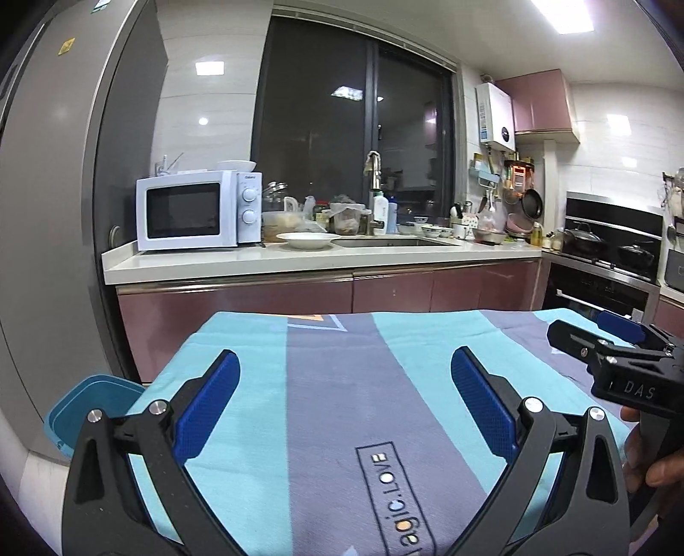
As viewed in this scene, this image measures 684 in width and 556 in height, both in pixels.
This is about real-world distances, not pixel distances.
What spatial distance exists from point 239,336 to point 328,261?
1.307ft

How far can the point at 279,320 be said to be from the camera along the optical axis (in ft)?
1.734

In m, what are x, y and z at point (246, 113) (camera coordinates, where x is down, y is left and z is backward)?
(-0.797, 0.474, -1.042)

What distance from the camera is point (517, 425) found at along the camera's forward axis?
2.38 inches

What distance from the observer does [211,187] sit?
73.5cm

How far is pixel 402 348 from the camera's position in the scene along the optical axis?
1.431 ft

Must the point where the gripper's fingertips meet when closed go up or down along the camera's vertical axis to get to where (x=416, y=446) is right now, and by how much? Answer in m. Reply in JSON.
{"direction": "down", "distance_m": 0.147}

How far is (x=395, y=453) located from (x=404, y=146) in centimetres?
178.8

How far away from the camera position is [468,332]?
492 millimetres

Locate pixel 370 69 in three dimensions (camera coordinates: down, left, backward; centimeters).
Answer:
(-135.2, -17.6, -131.8)

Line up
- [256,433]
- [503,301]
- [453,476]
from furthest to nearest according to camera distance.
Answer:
[503,301] > [256,433] > [453,476]

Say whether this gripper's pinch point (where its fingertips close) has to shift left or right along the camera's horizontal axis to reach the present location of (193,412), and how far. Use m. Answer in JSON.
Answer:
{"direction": "left", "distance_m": 0.051}

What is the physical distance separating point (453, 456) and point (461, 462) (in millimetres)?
12

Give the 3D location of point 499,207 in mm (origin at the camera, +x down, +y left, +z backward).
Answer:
(-597, -1325, -1910)

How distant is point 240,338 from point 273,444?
0.246 m

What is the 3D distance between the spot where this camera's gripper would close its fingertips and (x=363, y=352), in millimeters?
310

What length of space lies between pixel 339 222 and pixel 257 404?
1.108m

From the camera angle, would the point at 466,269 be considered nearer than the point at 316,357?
No

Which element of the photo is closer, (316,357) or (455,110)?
(316,357)

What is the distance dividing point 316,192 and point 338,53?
965 mm

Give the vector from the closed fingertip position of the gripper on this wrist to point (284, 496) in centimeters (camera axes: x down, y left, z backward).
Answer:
(15.8, 5.2, -3.8)

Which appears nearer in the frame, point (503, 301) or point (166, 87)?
point (166, 87)

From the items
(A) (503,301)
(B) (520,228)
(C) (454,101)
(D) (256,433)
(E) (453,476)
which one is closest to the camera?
(E) (453,476)

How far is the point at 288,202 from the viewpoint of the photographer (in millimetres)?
1168

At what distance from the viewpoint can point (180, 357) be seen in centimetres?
35.3

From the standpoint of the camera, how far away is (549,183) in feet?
5.263

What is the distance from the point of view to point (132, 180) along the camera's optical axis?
692mm
